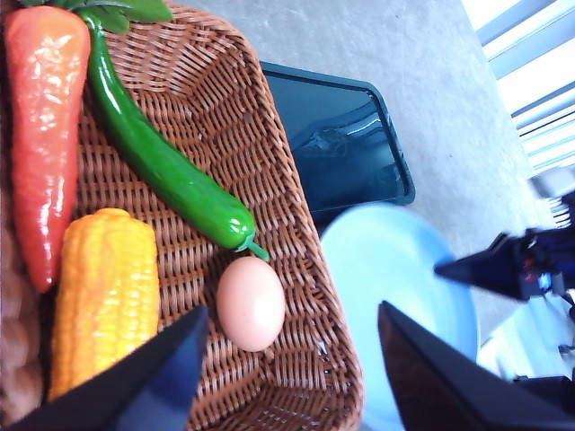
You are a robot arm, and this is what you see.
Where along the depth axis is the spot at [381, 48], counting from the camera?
601mm
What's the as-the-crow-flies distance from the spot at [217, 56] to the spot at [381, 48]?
370mm
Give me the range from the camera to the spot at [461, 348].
417mm
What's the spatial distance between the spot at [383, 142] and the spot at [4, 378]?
447mm
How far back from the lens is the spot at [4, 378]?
153mm
